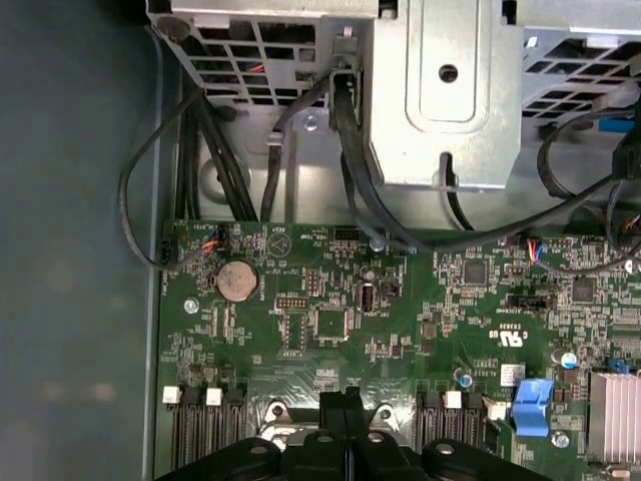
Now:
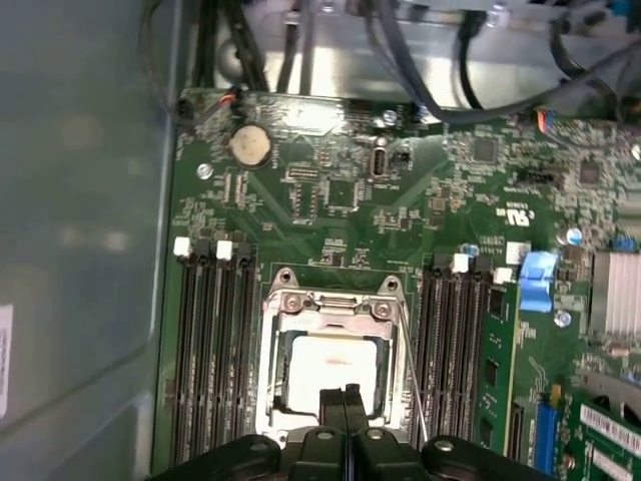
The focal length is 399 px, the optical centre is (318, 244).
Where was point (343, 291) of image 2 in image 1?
hidden
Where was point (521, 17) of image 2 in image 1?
hidden
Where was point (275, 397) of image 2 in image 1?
out of view
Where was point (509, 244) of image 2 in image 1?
[503, 366]
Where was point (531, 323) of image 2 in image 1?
[528, 445]
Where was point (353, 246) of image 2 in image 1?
[344, 375]
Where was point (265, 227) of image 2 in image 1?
[255, 360]
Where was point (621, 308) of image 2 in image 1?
[620, 432]
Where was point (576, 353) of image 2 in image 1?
[575, 474]
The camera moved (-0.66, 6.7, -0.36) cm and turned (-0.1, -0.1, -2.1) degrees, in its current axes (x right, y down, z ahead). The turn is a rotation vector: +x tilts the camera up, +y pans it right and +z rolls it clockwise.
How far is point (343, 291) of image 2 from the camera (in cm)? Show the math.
In image 1: hidden, so can't triangulate
Depth ≈ 20.6 cm
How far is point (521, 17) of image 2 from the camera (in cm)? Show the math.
In image 1: hidden, so can't triangulate
Depth ≈ 22.4 cm
